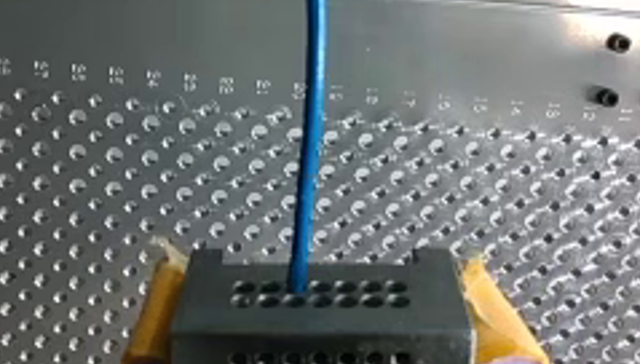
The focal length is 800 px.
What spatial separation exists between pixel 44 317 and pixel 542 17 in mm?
332

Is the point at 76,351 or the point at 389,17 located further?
the point at 76,351

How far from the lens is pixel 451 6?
42.7cm

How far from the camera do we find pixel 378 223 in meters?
0.466

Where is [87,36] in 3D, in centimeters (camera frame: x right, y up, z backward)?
(-12.4, 7.8, -42.7)

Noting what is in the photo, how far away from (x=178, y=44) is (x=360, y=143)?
0.371 feet

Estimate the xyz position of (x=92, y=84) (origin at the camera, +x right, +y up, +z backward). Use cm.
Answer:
(-12.4, 5.3, -43.5)

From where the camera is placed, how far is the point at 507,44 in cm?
43.4

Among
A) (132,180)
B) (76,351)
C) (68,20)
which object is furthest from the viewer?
(76,351)

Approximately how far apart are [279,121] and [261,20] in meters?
0.056

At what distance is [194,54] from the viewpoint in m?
0.432

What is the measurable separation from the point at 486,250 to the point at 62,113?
25.2cm

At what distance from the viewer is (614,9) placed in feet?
1.409

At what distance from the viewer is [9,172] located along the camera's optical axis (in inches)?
17.70

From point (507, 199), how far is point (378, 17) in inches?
5.03

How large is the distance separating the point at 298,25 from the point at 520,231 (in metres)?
0.174

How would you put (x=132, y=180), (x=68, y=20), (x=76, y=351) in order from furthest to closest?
(x=76, y=351), (x=132, y=180), (x=68, y=20)

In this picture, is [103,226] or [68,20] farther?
[103,226]

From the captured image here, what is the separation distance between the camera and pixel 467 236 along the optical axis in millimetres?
468

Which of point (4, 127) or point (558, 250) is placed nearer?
point (4, 127)

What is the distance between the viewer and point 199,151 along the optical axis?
0.449 meters

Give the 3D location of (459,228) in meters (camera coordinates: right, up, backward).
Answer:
(0.080, -0.027, -0.466)

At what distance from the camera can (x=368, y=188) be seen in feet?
1.500
